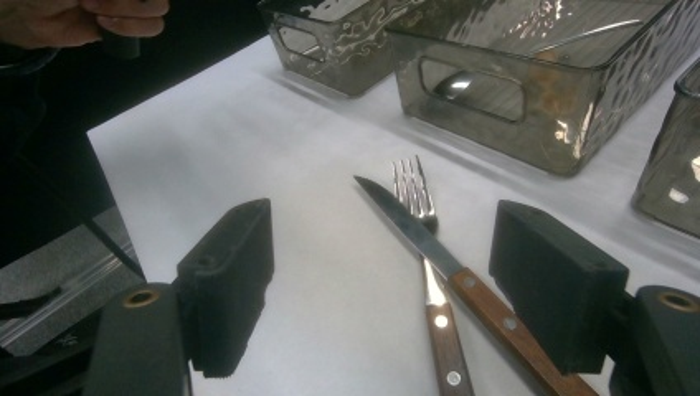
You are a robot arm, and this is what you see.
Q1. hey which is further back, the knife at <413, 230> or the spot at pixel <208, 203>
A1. The spot at pixel <208, 203>.

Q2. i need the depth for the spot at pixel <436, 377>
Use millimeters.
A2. Roughly 168 millimeters.

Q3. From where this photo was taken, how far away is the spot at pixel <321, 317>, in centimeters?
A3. Roughly 20.5 centimeters.

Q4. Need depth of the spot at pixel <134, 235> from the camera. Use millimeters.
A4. Roughly 299 millimeters.

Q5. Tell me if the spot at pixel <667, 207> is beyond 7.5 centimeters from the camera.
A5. Yes.

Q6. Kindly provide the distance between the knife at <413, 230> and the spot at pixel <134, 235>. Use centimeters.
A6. Roughly 23.3 centimeters.

